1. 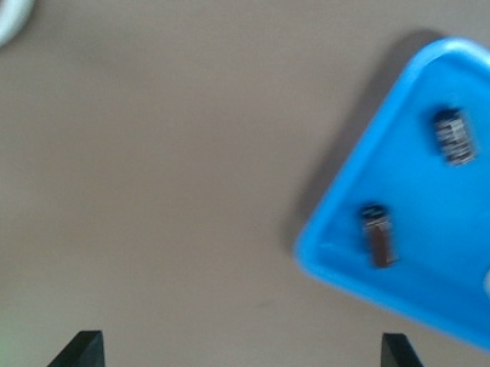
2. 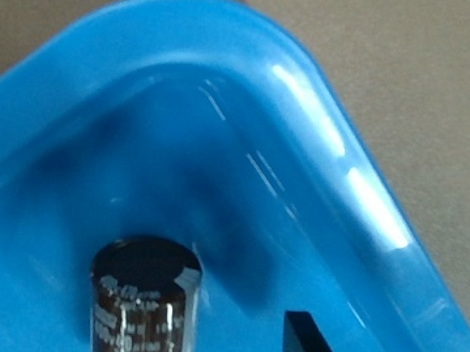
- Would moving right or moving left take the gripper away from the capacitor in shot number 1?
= left
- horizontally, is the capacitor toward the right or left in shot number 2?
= left
